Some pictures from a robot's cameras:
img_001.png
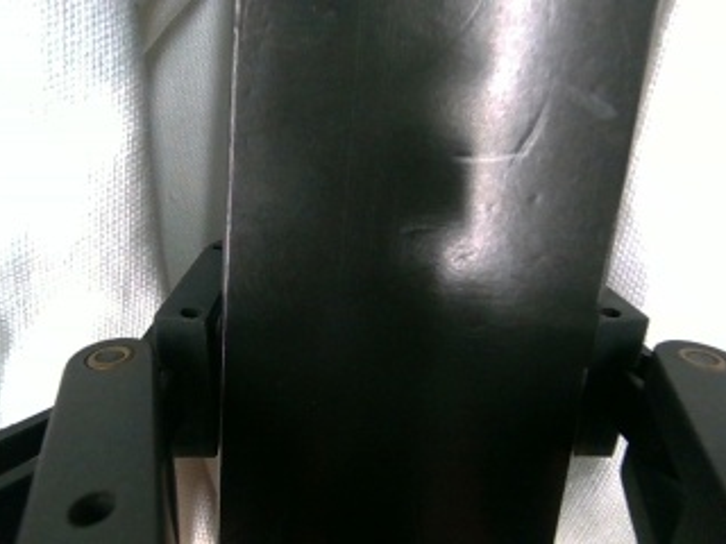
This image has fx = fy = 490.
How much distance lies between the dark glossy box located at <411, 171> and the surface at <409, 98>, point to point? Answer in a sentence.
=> Between the dark glossy box located at <411, 171> and the surface at <409, 98>, the distance is 0.9 centimeters.
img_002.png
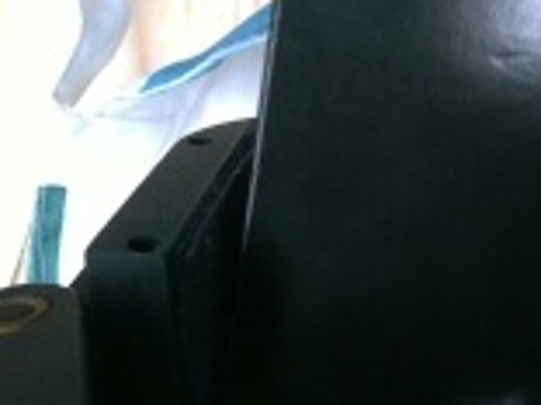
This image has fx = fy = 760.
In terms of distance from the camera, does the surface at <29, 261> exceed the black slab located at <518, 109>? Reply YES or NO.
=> YES.
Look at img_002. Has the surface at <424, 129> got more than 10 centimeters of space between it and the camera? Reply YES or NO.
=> NO.
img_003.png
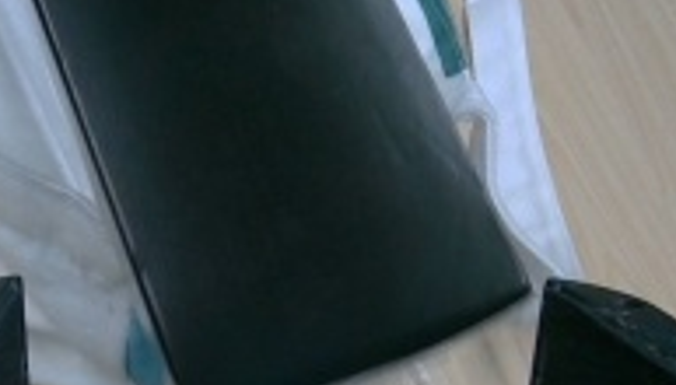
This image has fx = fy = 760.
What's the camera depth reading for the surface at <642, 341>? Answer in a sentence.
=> Relative to the camera, the surface at <642, 341> sits at a depth of 8.5 centimeters.
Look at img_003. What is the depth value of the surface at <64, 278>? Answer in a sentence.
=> The z-distance from the camera to the surface at <64, 278> is 18.2 centimeters.
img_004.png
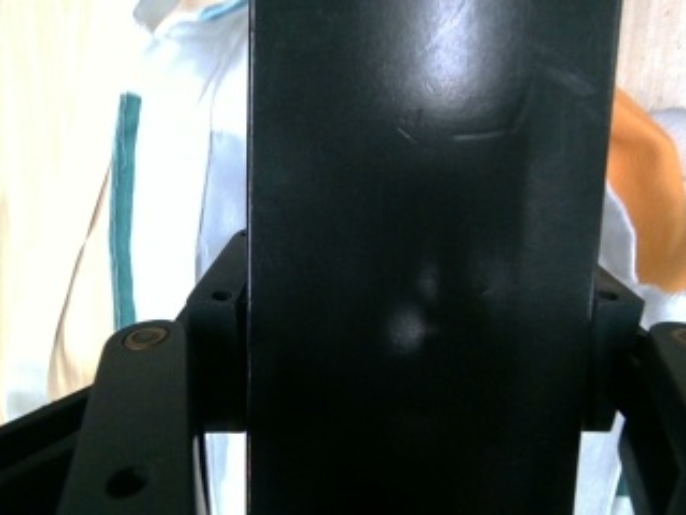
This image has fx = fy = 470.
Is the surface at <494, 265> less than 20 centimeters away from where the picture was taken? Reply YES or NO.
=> YES.
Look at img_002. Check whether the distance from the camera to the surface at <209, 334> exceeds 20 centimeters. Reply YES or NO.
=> NO.
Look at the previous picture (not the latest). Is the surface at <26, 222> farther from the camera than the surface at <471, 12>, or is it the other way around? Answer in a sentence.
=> Seen from the camera, of the surface at <26, 222> and the surface at <471, 12> the further one is the surface at <471, 12>.
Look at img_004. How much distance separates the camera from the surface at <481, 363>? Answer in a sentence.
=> From where the picture was taken, the surface at <481, 363> is about 7.2 centimeters away.
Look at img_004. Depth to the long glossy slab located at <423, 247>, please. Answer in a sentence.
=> The image puts the long glossy slab located at <423, 247> at a depth of 7.1 centimeters.
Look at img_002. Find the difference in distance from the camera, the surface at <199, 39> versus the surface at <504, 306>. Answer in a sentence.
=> The surface at <199, 39> sits deeper in the scene than the surface at <504, 306>, by 21.3 centimeters.
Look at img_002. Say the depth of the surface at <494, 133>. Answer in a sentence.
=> The camera sees the surface at <494, 133> at a depth of 7.4 centimeters.
